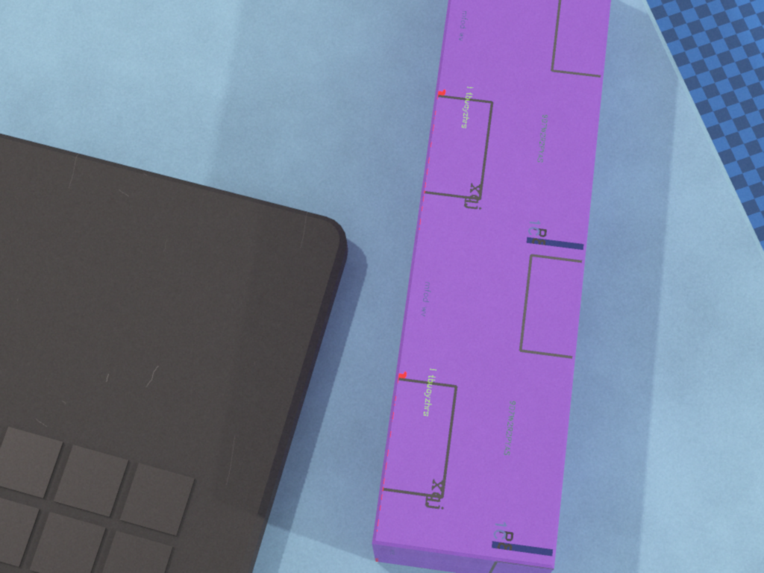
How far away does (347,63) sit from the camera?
0.422 metres

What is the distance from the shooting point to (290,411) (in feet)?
1.238

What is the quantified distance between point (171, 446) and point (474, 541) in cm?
9.1

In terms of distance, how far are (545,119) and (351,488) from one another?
115 mm

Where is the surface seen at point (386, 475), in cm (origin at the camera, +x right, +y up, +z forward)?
(0.1, -4.7, 34.2)

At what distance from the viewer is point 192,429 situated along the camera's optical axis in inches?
14.79

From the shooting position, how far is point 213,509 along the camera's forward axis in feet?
1.210

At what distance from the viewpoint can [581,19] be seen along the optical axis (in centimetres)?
38.0

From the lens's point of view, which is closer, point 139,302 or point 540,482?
point 540,482

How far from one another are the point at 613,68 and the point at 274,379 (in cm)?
14.3

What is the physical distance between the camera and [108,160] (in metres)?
0.414

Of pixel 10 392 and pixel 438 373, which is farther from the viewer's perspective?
pixel 10 392

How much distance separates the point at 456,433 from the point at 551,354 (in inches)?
1.26

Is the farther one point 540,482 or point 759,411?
point 759,411

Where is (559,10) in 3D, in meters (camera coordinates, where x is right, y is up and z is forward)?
(0.050, 0.077, 0.381)

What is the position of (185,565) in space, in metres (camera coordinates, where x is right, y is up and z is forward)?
(-0.052, -0.074, 0.364)

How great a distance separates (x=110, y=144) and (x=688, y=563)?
0.209 meters

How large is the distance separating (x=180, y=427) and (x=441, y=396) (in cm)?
7.6

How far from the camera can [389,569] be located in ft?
1.230

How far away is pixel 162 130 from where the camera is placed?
416 millimetres

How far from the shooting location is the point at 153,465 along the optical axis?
37.3 centimetres
